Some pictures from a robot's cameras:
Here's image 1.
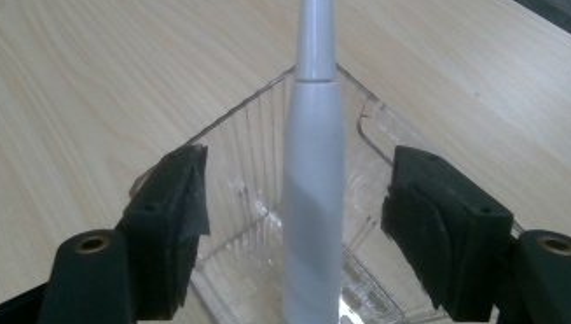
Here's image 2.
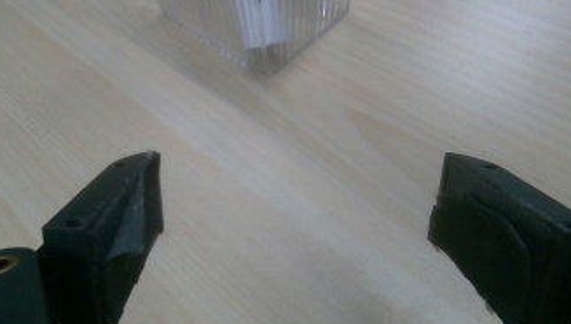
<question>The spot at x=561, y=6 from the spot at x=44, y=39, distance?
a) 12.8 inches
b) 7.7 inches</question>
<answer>a)</answer>
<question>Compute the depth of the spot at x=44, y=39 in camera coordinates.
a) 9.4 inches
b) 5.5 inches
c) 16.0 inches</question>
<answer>a)</answer>
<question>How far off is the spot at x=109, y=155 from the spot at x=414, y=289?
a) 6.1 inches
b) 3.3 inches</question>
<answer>a)</answer>
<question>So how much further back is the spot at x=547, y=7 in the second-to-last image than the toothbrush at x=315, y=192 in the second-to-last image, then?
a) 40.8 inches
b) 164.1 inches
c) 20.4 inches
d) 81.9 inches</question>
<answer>a)</answer>
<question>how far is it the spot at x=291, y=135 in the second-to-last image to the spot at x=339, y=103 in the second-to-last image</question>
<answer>0.8 inches.</answer>
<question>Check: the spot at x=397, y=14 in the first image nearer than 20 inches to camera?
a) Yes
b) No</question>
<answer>a)</answer>
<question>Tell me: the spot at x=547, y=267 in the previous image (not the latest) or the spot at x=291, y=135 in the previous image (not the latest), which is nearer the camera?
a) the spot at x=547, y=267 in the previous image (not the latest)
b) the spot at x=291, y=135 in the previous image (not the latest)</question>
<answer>a)</answer>
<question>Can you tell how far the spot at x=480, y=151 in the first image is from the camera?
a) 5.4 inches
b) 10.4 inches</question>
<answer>b)</answer>
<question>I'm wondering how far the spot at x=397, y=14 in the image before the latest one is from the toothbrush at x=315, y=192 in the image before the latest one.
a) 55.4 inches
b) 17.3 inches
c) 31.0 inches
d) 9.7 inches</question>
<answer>d)</answer>
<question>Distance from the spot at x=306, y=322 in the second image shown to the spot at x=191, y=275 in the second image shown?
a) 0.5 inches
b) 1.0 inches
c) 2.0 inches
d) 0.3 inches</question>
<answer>c)</answer>
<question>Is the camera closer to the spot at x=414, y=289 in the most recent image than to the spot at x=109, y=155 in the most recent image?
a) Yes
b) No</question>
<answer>a)</answer>
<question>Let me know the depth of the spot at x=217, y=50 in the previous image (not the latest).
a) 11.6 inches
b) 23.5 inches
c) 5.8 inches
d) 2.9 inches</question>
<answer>a)</answer>
